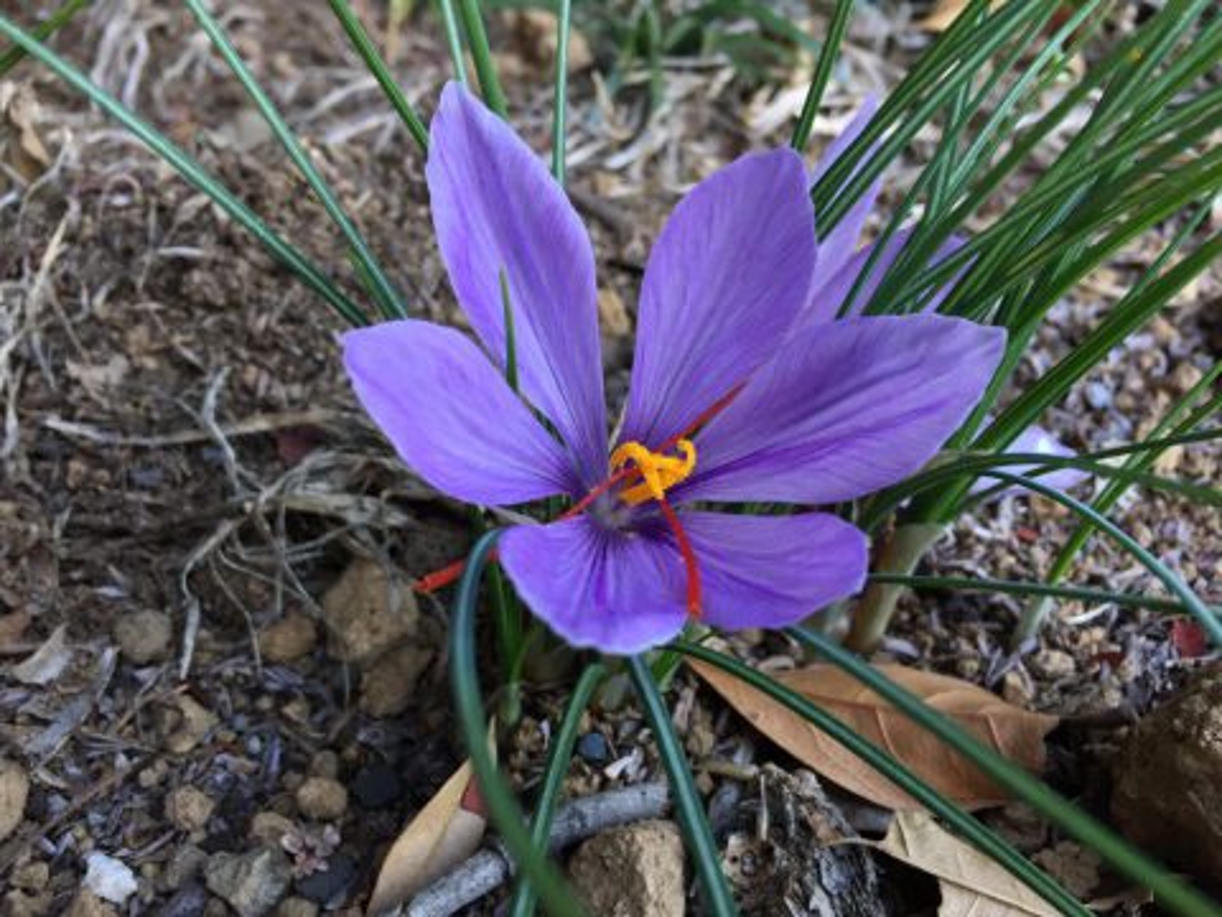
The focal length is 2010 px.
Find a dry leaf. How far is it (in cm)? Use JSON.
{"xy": [892, 729], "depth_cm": 24.7}
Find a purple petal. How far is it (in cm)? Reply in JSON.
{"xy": [530, 258], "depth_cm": 21.9}
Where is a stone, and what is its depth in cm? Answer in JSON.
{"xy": [367, 612], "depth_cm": 25.7}
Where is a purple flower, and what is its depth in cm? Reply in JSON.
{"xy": [681, 396], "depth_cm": 22.8}
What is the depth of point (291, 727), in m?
0.250
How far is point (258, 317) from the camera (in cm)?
29.1
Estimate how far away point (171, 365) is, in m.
0.285
